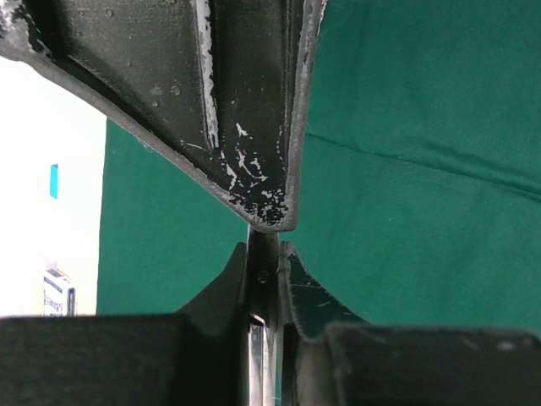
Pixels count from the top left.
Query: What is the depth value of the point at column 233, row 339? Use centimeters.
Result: 6.8
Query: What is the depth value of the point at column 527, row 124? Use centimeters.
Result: 22.1
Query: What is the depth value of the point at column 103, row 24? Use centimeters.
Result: 8.0
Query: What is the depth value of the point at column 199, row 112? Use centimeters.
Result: 9.2
